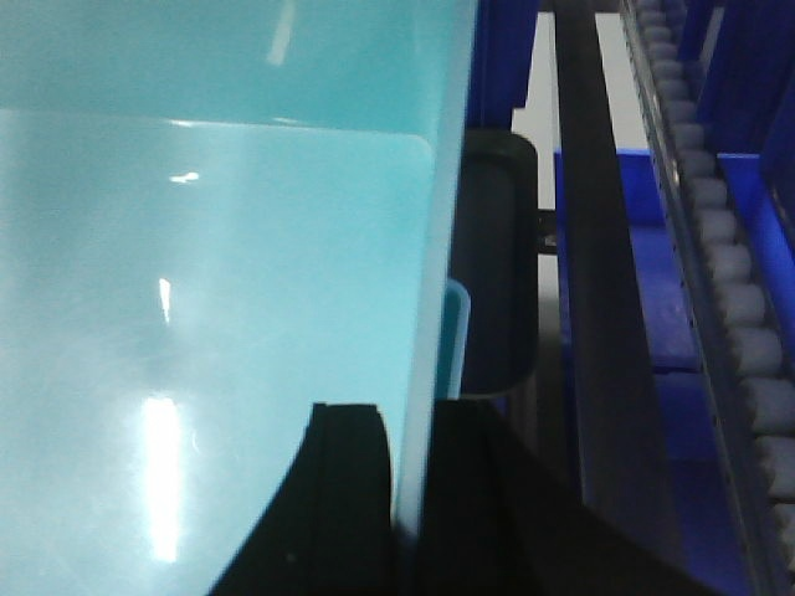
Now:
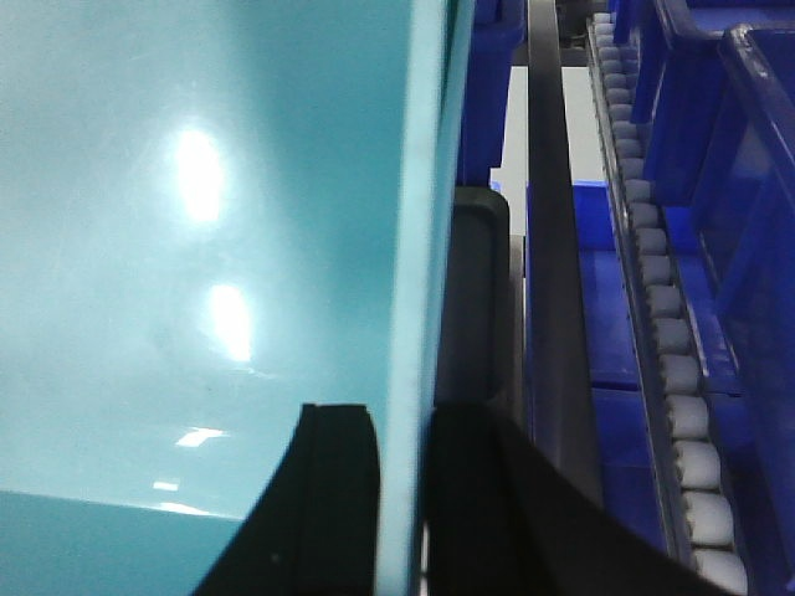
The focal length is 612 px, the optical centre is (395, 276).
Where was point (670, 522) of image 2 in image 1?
[758, 540]
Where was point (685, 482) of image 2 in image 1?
[775, 488]
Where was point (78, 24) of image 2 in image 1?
out of view
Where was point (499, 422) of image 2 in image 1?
on the gripper
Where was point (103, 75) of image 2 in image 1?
out of view
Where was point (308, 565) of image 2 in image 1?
on the gripper
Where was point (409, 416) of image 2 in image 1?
moved
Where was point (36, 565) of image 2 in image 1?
out of view
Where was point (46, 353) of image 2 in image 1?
out of view
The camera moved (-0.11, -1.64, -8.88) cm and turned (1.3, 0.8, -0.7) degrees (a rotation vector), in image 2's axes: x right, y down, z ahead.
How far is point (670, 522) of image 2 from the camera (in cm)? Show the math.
In image 1: (758, 540)
Lens distortion: small
Without the rotation = (758, 540) rotated by (-1.3, -0.8, 0.7) degrees = (747, 559)
Disparity in x = 747 − 670 = 77 px
Pixels from centre = 747 − 395 = 352 px
Depth = (focal length × move right − pixels from centre × move ahead) / disparity = (612 × (-0.11) − 352 × (-8.88)) / 77 = (-67.32 − (-3125.76)) / 77 = 3058.44 / 77 = 39.7 cm
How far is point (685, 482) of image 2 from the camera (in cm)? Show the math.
In image 1: (775, 488)
Lens distortion: small
Without the rotation = (775, 488) rotated by (-1.3, -0.8, 0.7) degrees = (764, 506)
Disparity in x = 764 − 685 = 79 px
Pixels from centre = 764 − 395 = 369 px
Depth = (focal length × move right − pixels from centre × move ahead) / disparity = (612 × (-0.11) − 369 × (-8.88)) / 79 = (-67.32 − (-3276.72)) / 79 = 3209.4 / 79 = 40.6 cm
